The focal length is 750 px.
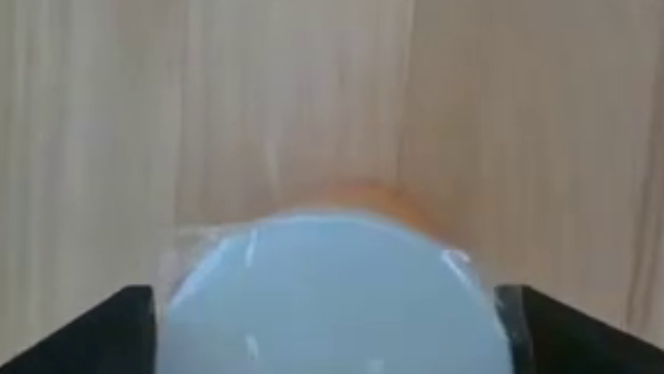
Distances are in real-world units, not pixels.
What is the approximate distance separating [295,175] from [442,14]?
0.04m

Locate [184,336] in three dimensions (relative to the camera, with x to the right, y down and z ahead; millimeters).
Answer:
(-19, 19, 93)

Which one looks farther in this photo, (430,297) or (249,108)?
(249,108)

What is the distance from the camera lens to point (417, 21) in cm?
15.0

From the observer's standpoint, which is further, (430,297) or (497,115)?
(497,115)

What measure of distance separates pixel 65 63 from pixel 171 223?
0.04 meters

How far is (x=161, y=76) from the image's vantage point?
155mm

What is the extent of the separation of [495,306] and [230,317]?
32mm

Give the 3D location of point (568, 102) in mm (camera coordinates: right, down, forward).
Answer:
(45, -16, 149)

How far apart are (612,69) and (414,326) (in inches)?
3.22

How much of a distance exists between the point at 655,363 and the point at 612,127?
0.251 ft

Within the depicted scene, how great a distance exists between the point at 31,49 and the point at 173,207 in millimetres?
47

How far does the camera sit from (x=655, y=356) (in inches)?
3.31

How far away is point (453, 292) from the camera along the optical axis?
9.1 centimetres

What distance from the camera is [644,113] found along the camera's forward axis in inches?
5.85

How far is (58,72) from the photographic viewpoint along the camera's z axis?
0.16 m

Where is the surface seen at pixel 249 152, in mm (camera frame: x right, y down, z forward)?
(-18, -7, 156)

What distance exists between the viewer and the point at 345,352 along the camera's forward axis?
9.1cm

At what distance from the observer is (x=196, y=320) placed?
0.304 feet

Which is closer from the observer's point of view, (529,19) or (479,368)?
(479,368)

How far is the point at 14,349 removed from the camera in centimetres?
16.5
